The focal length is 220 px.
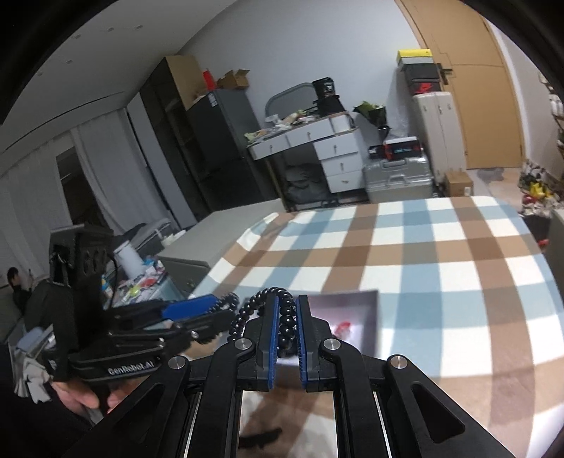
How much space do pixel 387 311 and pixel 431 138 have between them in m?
1.459

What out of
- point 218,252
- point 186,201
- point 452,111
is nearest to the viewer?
point 218,252

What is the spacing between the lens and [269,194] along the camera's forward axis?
7.067 feet

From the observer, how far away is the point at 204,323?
14.8cm

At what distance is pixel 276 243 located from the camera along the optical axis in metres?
0.557

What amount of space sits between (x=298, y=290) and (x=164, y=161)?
297.0 cm

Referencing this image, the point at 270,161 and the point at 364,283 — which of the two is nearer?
the point at 364,283

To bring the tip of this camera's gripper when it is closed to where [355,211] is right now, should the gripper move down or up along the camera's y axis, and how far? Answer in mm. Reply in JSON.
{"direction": "up", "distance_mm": 123}

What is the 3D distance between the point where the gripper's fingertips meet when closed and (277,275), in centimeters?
30.5

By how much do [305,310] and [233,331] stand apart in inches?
2.28

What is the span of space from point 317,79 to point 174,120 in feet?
5.594

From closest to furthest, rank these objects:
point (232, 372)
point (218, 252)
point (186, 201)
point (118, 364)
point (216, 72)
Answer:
point (232, 372) → point (118, 364) → point (218, 252) → point (216, 72) → point (186, 201)

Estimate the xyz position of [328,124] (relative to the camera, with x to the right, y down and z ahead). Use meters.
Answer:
(0.306, -0.904, 1.444)

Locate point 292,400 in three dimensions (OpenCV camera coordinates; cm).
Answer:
(0.6, 17.5, 20.0)

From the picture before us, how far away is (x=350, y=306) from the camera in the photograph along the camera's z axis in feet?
0.799

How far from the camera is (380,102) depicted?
1509 millimetres

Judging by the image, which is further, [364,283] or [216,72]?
[216,72]

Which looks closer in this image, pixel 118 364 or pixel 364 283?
pixel 118 364

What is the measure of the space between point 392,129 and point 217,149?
5.398 feet

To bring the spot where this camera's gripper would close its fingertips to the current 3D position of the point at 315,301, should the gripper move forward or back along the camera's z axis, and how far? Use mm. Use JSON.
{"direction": "forward", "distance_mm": 127}

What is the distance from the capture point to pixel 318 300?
253 millimetres

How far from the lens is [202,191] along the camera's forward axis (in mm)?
2497

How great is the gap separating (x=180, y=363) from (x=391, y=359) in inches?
2.98

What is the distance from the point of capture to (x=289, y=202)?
2.099 m

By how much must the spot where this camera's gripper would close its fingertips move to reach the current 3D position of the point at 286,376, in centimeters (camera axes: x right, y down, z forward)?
(-0.3, 10.0, 6.6)

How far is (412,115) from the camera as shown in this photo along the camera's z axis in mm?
1449

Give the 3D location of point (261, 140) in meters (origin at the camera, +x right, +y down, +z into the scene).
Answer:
(-0.232, -0.925, 1.771)
